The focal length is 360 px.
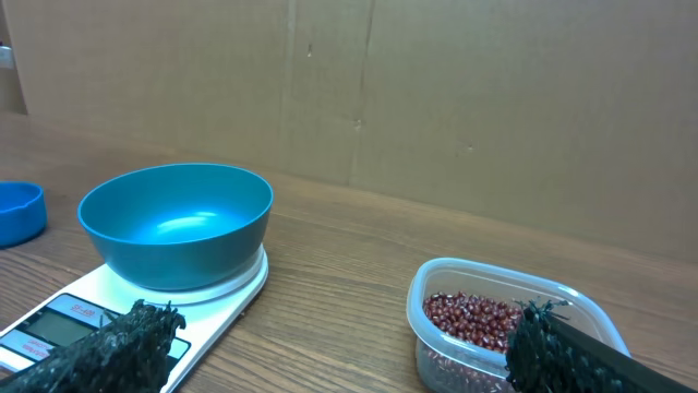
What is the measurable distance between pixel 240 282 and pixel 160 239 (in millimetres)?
110

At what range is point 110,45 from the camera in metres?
0.708

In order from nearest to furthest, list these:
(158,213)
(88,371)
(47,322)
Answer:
(88,371), (47,322), (158,213)

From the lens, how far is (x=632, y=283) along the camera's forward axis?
18.32 inches

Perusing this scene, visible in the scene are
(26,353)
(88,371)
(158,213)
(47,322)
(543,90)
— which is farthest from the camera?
(543,90)

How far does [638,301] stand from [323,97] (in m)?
0.531

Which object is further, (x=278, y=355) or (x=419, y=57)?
(x=419, y=57)

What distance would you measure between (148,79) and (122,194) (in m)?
0.454

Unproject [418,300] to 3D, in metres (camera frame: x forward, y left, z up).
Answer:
(0.280, -0.057, -0.084)

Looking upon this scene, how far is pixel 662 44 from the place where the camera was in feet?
1.493

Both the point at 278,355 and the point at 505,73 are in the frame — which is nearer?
the point at 278,355

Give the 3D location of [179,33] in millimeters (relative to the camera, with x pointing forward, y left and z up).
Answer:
(654, 310, 300)

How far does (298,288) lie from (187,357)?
13.7 cm

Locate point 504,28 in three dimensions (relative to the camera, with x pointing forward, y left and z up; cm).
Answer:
(50.1, -22.6, 23.6)

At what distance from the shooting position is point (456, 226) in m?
0.558

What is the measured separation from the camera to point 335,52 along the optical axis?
0.584 metres

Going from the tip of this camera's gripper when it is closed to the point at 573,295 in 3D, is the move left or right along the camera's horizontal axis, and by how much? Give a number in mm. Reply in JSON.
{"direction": "right", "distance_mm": 200}

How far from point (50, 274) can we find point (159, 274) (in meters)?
0.180

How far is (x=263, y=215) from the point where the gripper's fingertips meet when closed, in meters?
0.234

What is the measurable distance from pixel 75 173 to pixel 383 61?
1.784 feet

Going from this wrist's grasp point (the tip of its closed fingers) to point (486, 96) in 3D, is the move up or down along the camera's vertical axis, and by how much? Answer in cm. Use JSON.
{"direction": "up", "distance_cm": 18.4}

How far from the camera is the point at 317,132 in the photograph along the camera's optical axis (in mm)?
640

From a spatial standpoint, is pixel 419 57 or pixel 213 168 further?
pixel 419 57

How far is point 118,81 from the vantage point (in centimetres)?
73.2

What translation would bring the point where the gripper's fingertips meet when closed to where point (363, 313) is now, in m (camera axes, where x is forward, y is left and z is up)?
(0.267, -0.018, -0.087)

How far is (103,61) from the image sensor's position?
0.727 m

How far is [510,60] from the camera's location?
0.512 meters
